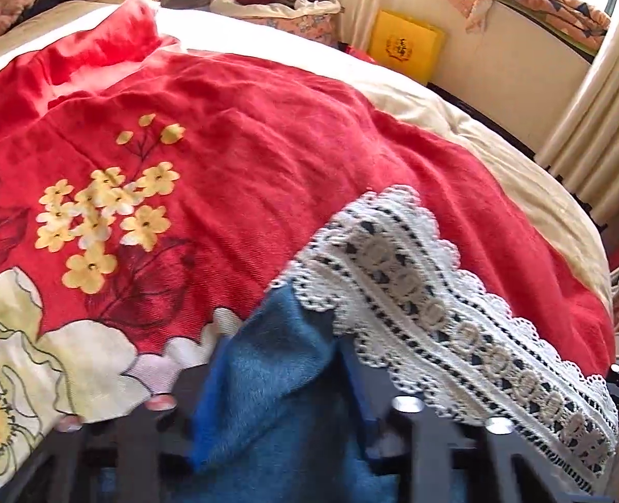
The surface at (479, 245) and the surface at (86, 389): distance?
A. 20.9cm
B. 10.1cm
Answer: A
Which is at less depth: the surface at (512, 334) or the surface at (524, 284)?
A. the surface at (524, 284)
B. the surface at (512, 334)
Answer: B
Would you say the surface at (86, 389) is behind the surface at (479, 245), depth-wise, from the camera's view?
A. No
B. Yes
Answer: A
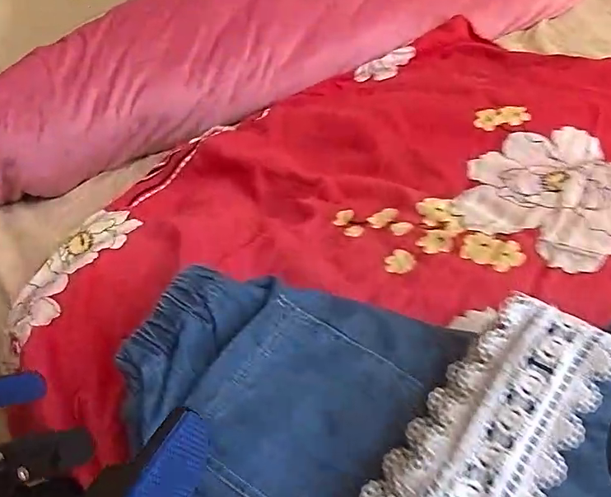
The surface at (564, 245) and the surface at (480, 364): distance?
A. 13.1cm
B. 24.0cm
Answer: A
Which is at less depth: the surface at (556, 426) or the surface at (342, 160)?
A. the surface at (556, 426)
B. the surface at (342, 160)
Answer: A
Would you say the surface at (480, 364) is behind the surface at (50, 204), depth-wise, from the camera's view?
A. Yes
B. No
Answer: B
